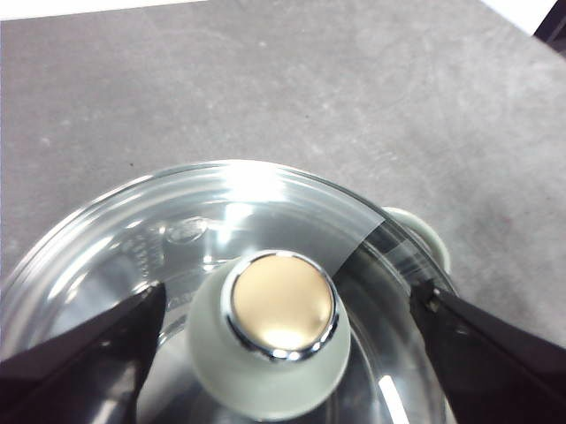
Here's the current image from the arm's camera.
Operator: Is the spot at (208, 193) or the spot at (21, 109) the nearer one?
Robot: The spot at (208, 193)
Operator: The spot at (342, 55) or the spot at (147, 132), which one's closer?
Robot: The spot at (147, 132)
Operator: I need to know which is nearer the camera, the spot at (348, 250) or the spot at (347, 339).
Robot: The spot at (347, 339)
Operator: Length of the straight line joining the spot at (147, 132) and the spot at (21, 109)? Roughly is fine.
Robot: 133 millimetres
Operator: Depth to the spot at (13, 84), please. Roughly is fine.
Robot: 452 millimetres
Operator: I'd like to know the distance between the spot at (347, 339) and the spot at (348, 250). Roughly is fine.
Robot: 99 millimetres
